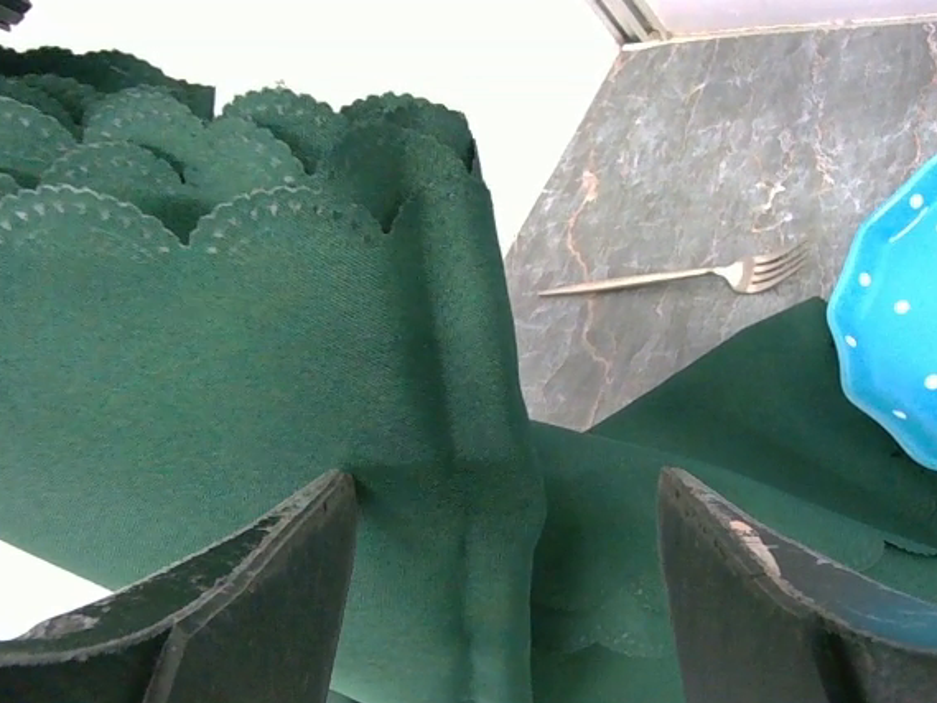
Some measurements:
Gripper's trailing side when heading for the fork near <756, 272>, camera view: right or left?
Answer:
left
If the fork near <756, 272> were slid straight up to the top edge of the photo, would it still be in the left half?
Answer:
no
